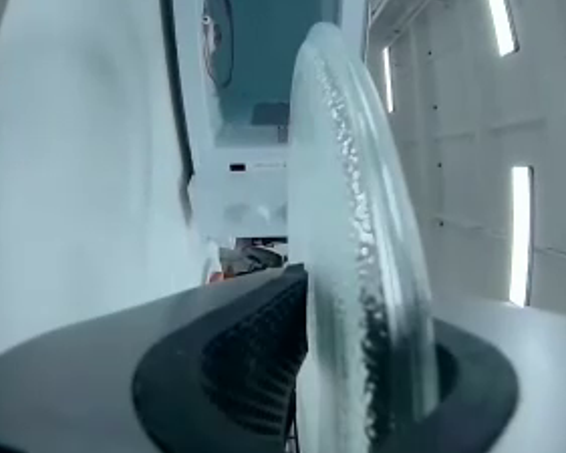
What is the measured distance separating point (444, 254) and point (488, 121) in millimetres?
2162

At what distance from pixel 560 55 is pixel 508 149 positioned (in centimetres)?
125.0

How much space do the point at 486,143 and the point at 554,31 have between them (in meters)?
1.64

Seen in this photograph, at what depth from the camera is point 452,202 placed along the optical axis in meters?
4.14

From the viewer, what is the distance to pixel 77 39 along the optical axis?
0.17 m

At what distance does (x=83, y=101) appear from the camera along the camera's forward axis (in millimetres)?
201

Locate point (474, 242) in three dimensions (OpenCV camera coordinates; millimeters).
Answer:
(2496, 354, 3736)

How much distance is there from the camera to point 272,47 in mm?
507

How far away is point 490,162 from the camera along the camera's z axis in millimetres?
3251

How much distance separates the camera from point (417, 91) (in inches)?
178.95

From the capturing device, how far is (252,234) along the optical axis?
0.46 m

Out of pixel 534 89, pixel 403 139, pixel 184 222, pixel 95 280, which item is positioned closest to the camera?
pixel 95 280

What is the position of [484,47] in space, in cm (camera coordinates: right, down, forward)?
(253.2, -206.0, 281.8)

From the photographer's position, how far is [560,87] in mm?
1987

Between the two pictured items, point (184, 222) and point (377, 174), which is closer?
point (377, 174)

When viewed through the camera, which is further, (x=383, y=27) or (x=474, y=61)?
(x=383, y=27)

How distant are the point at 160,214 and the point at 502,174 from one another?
12.697 ft

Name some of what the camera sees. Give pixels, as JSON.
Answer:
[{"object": "plate", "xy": [357, 262]}]
